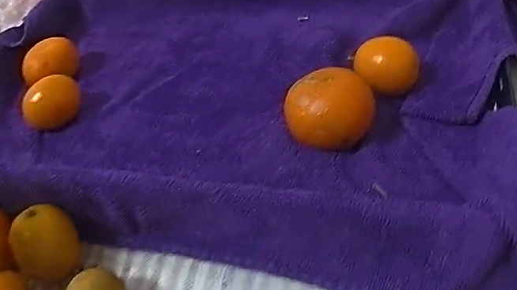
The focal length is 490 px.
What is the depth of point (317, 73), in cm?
22.0
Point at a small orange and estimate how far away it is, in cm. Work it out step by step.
Position in the image: (384, 62)
Endpoints: (365, 42), (413, 85)
Size in pixels = √((413 - 365)² + (85 - 42)²) = 64 px
Real size ≈ 3.3 cm
Depth = focal length · real size / size in pixels = 490 · 3.3 / 64 = 25.3 cm
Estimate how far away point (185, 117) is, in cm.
25.3
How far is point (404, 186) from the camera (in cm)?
20.8
